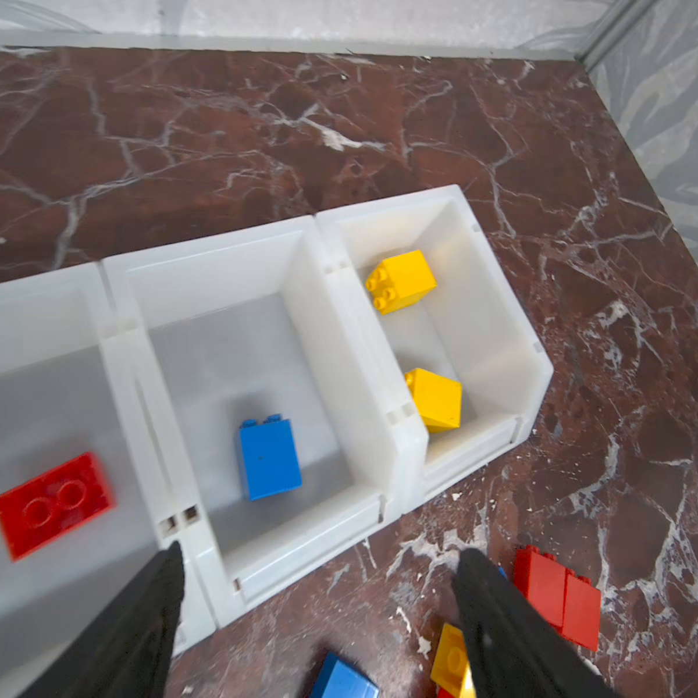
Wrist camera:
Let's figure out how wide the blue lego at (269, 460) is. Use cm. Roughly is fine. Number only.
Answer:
3
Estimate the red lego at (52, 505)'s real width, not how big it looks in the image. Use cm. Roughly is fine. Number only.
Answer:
3
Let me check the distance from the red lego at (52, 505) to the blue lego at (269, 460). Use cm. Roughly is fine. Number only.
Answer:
11
